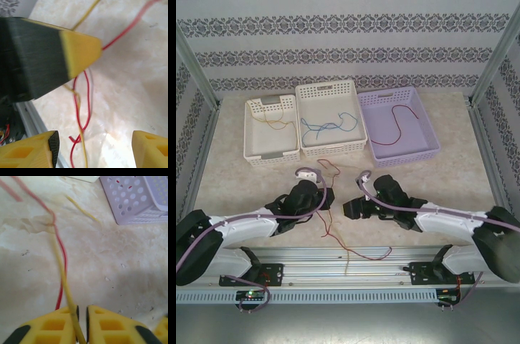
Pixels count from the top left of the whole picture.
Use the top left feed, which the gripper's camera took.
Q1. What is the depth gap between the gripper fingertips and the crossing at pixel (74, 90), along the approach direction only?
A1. ~14.6 centimeters

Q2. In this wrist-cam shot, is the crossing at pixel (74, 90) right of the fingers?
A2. No

